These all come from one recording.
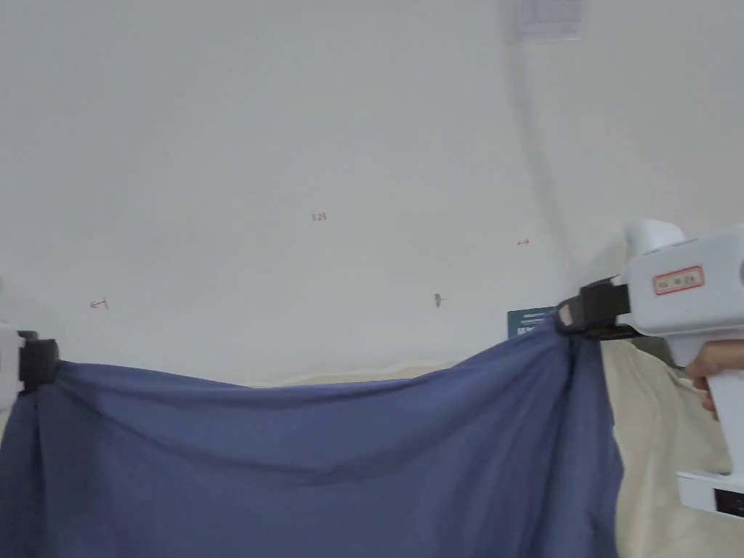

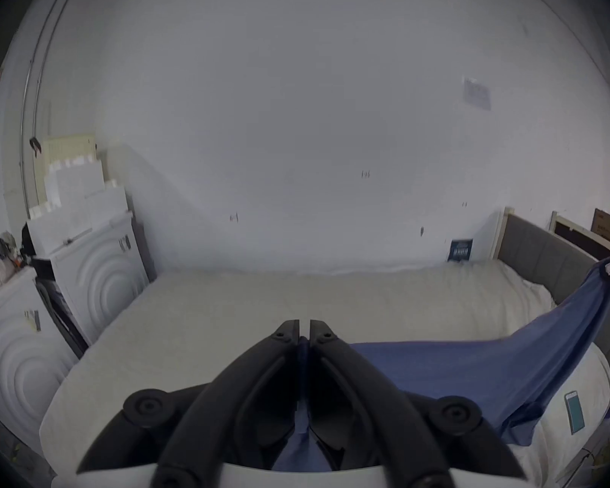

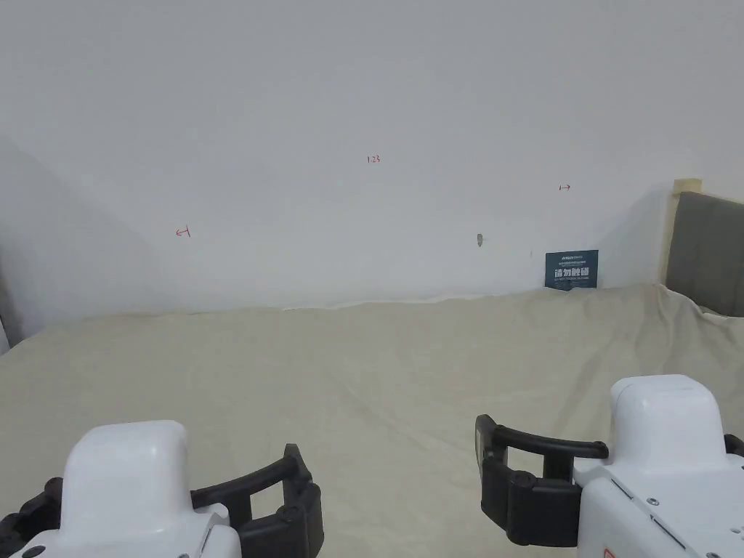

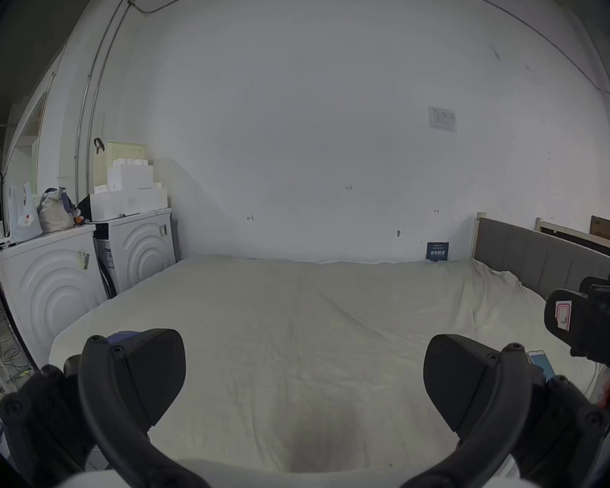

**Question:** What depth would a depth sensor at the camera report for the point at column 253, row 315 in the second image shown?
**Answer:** 0.754 m.

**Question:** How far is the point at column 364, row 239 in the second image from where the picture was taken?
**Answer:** 1.058 m.

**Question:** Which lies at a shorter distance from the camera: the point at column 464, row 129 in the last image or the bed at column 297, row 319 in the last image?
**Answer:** The bed at column 297, row 319 in the last image.

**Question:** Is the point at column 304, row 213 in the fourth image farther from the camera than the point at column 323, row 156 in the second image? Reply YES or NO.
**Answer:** YES.

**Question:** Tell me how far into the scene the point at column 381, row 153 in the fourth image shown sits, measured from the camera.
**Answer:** 1.206 m.

